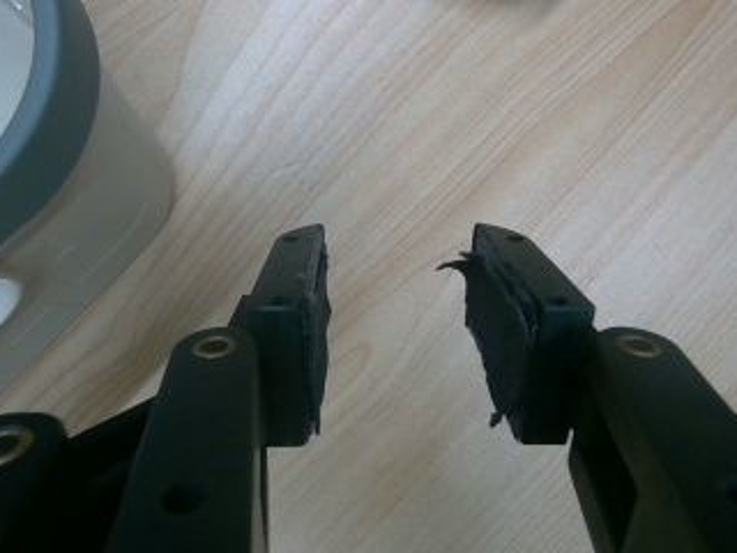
Operator: Which of the two, the spot at 498,305 or the spot at 38,388, is further from the camera?
Robot: The farther one is the spot at 38,388.
Operator: For this image, determine the depth of the spot at 365,245. (in millimetres)
Robot: 172 mm from the camera.
Operator: If I'm looking through this camera, how far away is the spot at 367,187? (in millimetres)
Robot: Its depth is about 174 mm.
Operator: Give me the range from the camera to the spot at 390,344. (in millimetres)
Robot: Looks like 169 mm.
